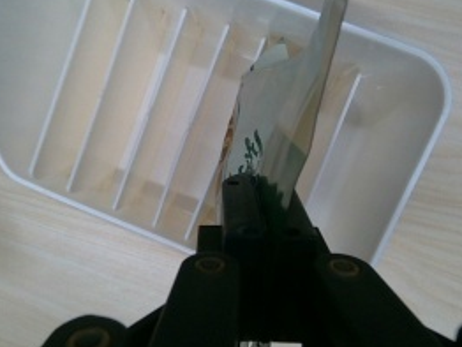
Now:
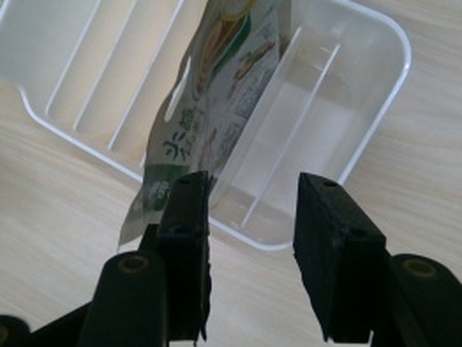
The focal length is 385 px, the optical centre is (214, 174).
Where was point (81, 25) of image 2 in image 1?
[51, 60]
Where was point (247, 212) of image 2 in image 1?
hidden
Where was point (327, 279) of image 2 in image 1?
on the gripper
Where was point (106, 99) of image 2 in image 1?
[97, 147]
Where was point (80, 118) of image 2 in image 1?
[73, 177]
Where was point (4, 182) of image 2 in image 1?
out of view
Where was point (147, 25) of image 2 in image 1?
[133, 58]
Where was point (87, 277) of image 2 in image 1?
hidden
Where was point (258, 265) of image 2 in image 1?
hidden
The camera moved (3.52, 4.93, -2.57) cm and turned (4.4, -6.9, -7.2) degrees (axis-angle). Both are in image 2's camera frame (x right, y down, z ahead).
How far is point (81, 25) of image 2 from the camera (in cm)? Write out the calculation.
Match in image 1: (51, 60)
Lens distortion: small
With the camera's turn undone = (51, 60) rotated by (-4.4, 6.9, 7.2) degrees = (118, 80)
Parallax in y = 80 - 25 = 55 px
Pixels from centre = 80 - 174 = -94 px
Depth = (focal length * move down - pixels from centre * move ahead) / parallax = (385 * 4.93 - (-94) * (-2.57)) / 55 = (1898.05 - 241.58) / 55 = 1656.47 / 55 = 30.1 cm
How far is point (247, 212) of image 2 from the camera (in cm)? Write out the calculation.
Match in image 1: hidden, so can't triangulate
Depth: about 29.6 cm
